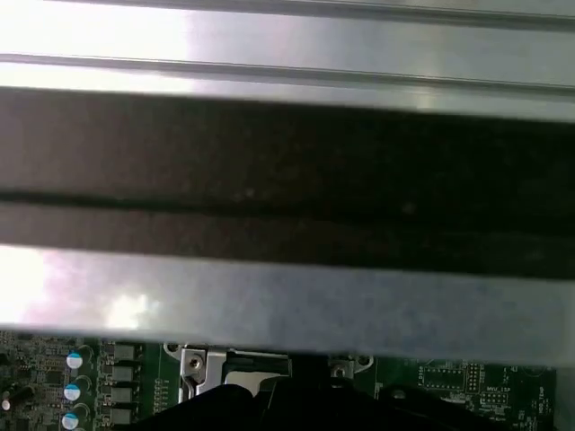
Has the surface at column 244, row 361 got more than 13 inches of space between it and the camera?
no

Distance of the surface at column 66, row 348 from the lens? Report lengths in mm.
Roughly 175 millimetres.

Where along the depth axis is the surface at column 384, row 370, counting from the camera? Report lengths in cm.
17.5 centimetres or so.

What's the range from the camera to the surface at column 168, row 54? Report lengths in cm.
Close to 19.9 centimetres.

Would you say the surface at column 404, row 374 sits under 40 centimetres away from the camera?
yes

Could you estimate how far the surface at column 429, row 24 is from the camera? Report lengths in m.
Roughly 0.200 metres.

